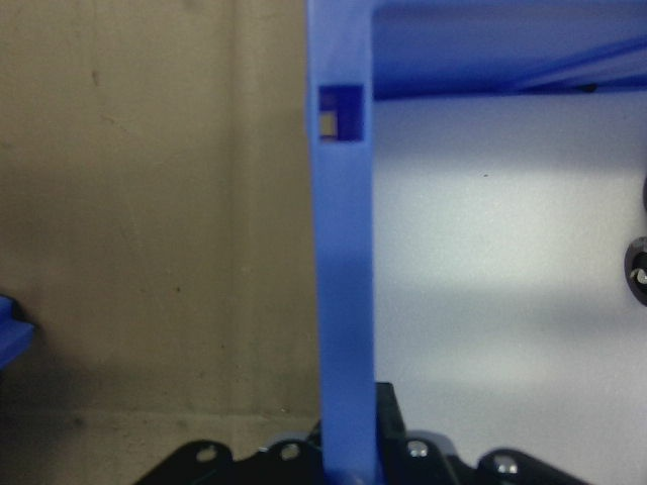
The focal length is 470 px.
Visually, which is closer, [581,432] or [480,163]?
[480,163]

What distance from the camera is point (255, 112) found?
232mm

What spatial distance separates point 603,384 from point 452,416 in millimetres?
78

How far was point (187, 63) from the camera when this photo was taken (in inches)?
8.90

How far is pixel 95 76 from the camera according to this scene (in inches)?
8.88

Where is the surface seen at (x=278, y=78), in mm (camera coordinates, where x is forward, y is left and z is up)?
(229, 24, 80)

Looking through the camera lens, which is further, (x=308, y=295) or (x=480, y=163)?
(x=308, y=295)

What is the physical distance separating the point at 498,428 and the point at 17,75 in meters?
0.297

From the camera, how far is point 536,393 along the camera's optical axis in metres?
0.234

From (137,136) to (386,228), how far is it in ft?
0.431

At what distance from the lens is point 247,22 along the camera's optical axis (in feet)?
0.733

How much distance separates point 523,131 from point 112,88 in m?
0.193

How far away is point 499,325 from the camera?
22.1 centimetres

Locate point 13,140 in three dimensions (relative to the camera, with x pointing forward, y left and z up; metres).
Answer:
(0.231, 0.156, 0.050)

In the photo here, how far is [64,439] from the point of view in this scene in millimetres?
264

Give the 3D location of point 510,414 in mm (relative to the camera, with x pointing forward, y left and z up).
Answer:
(239, -93, -89)

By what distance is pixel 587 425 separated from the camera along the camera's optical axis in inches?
9.51

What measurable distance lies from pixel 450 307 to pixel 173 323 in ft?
0.476

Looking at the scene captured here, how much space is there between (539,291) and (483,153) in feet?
0.234

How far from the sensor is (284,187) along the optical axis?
24.1cm
